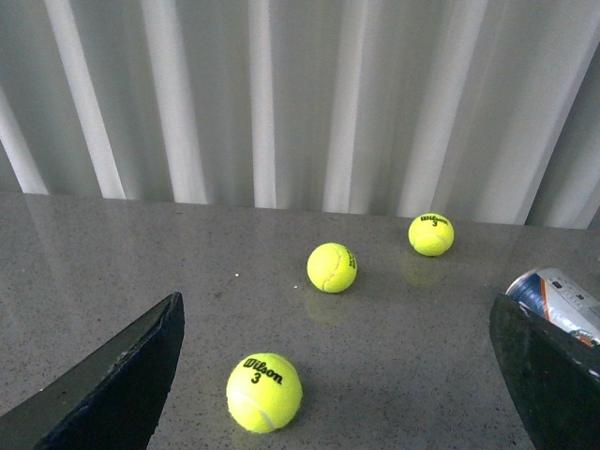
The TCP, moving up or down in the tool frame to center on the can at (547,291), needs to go 17.9 cm down.
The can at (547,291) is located 38.2 cm from the end effector's fingertips.
